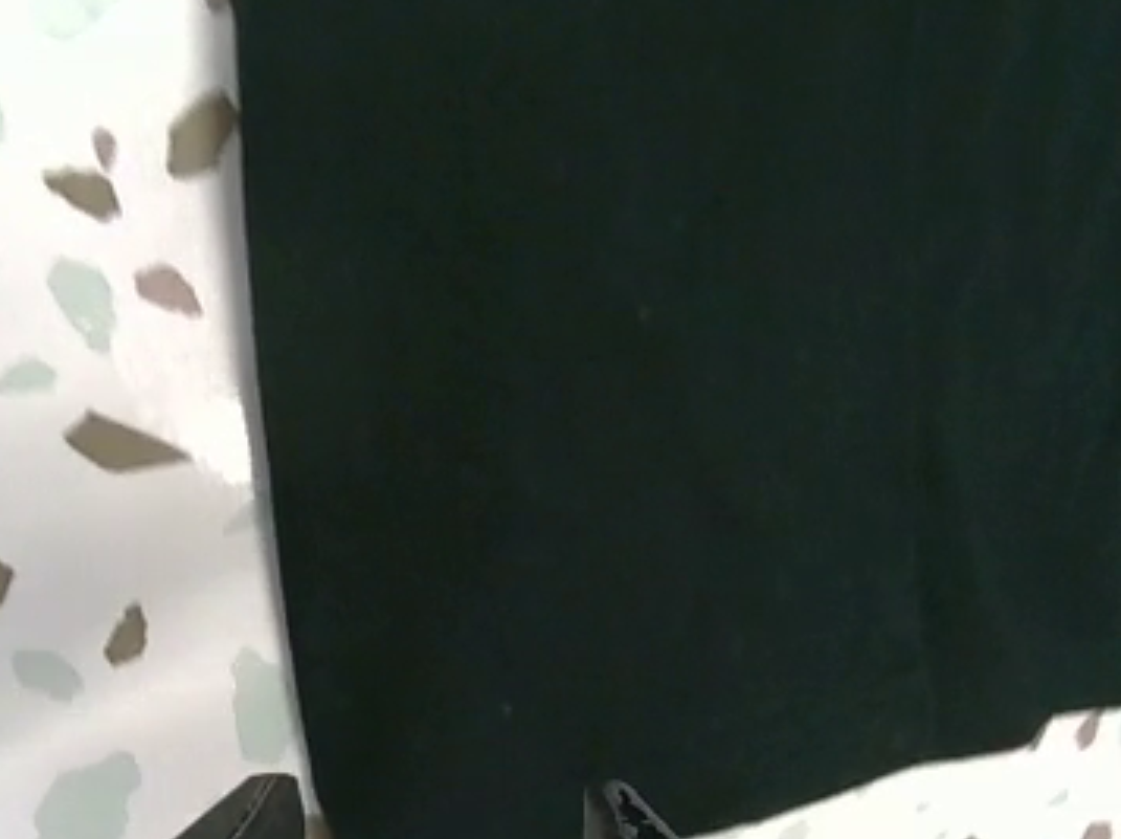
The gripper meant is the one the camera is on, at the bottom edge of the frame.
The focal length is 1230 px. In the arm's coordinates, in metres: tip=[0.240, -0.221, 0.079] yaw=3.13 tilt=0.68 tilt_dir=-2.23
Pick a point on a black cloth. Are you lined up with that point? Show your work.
Black cloth: at (733, 196)
Where the gripper would land if lowered vertically: (274, 627)
Gap right in the picture ≈ 0.086 m
Gap up in the picture ≈ 0.070 m
Picture right, in the arm's axes = (cos(yaw), sin(yaw)) = (cos(3.13), sin(3.13)) = (-1.000, 0.012)
Picture up, in the arm's axes = (-sin(yaw), cos(yaw)) = (-0.012, -1.000)
Move = gap right * picture right + gap up * picture up = 0.086 * (-1.000, 0.012) + 0.070 * (-0.012, -1.000) = (-0.087, -0.069) m
New position = tip + move = (0.240, -0.221) + (-0.087, -0.069) = (0.153, -0.290) m
Length of the move = sqrt((-0.087)^2 + (-0.069)^2) = 0.111 m
Lined up (within 0.02 m)? 0.111 >= 0.02, so no
